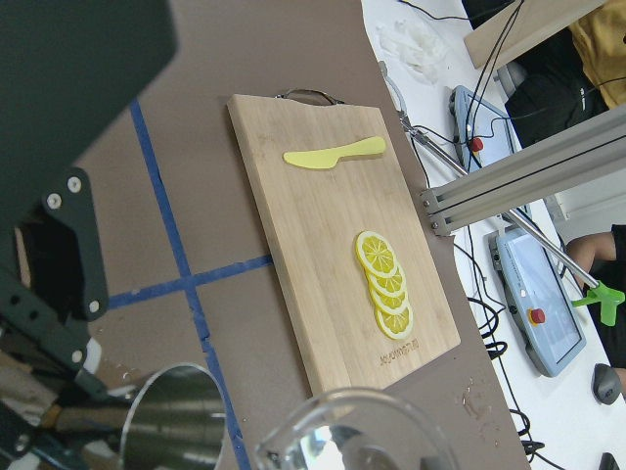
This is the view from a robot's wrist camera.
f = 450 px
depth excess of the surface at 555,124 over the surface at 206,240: 93 centimeters
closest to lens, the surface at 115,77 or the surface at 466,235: the surface at 115,77
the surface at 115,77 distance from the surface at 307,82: 52 centimeters
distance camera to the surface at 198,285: 39 centimeters
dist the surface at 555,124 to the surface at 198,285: 130 centimeters
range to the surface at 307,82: 57 centimeters
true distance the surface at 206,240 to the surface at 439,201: 34 centimeters
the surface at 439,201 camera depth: 62 centimeters
